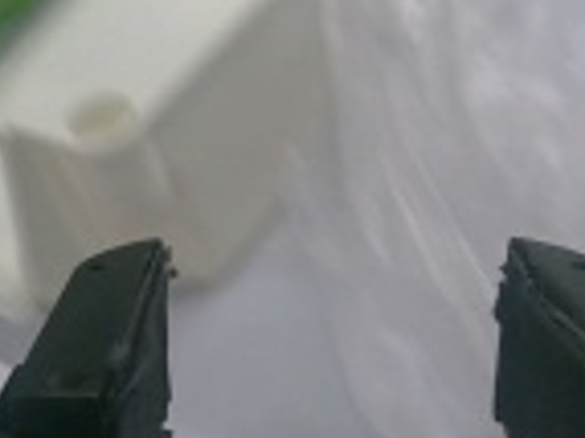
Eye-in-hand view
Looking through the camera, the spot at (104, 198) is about 8.1 inches away.
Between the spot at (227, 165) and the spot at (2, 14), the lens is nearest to the spot at (227, 165).
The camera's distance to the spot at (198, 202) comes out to 9.3 inches.
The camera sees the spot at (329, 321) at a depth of 9.9 inches.
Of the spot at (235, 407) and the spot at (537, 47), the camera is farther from the spot at (235, 407).
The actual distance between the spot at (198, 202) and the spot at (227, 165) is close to 0.5 inches.
